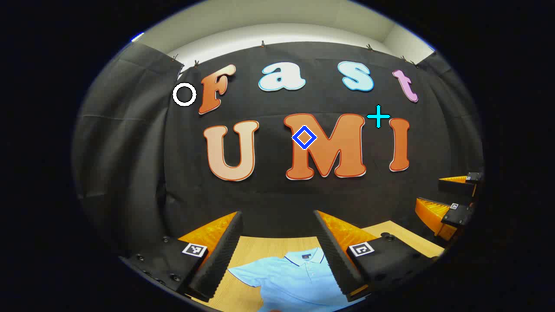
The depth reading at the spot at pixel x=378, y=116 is 502mm.
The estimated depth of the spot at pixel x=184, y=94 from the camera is 702mm.
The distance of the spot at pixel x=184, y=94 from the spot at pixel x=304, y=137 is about 868mm.
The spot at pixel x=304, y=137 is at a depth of 601mm.
